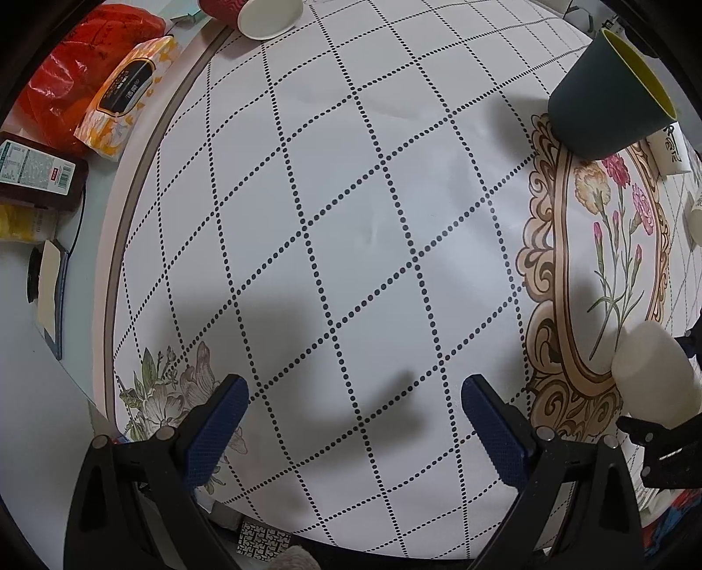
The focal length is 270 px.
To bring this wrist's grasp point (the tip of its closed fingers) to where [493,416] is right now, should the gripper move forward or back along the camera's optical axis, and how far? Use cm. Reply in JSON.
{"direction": "back", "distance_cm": 5.1}

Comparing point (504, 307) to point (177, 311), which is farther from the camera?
point (177, 311)

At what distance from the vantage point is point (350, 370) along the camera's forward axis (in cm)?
16.1

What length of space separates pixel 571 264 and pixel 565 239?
0.018m

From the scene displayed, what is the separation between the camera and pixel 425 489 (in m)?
0.158

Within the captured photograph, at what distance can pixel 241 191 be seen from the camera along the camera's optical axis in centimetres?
16.5

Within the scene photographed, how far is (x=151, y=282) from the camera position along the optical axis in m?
0.174

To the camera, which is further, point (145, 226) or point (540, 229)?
point (145, 226)

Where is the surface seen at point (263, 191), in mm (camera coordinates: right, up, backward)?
(-60, 71, -163)

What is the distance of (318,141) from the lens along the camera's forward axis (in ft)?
0.520

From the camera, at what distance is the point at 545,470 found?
0.156 ft

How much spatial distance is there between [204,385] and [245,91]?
0.780ft

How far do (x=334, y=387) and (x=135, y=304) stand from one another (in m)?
0.186

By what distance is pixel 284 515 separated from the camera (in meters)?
0.169

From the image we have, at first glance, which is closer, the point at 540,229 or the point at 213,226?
the point at 540,229

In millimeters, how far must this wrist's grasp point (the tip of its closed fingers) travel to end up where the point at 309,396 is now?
53

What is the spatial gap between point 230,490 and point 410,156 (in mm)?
299

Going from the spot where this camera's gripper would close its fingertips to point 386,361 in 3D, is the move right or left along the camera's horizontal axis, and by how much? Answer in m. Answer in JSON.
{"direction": "right", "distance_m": 0.020}

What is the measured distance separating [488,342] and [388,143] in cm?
14.3

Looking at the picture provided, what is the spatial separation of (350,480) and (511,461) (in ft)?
0.457

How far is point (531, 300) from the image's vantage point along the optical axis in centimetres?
15.0

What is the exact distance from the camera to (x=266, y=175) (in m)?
0.163

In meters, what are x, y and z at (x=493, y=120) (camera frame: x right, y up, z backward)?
(0.103, 0.130, -0.146)

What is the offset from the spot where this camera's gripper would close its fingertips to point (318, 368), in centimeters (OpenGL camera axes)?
(-2.1, -0.9, -3.3)

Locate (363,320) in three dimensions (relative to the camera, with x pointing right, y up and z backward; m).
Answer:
(0.006, -0.013, -0.160)
